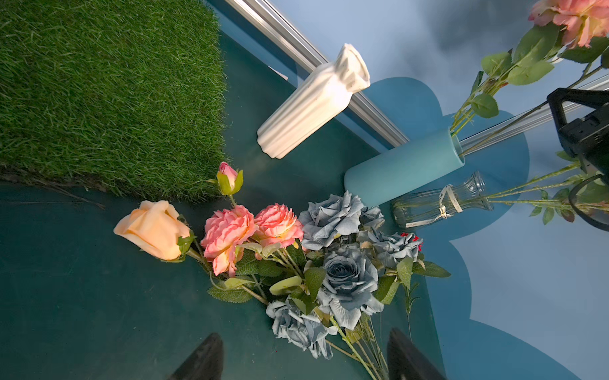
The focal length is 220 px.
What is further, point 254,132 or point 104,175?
point 254,132

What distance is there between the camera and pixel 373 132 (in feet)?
1.897

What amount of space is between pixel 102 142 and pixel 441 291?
31.50 inches

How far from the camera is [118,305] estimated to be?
0.618 ft

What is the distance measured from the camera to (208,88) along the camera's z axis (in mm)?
304

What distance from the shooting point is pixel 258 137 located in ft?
1.170

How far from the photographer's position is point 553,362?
46.2cm

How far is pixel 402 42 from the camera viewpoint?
1.452ft

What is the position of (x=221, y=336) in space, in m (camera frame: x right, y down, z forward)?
(-0.090, 0.149, 0.235)

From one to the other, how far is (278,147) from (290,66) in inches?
6.92

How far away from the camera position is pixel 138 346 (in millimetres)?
188

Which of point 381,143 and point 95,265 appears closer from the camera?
point 95,265

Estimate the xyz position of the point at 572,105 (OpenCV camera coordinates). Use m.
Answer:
(0.351, -0.103, 0.301)

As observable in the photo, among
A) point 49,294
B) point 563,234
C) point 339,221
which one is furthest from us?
point 563,234

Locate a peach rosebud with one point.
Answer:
(151, 229)

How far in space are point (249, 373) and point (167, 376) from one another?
8.6 cm

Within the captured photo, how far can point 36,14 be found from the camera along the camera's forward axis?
0.683ft

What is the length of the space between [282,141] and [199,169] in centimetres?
12.3
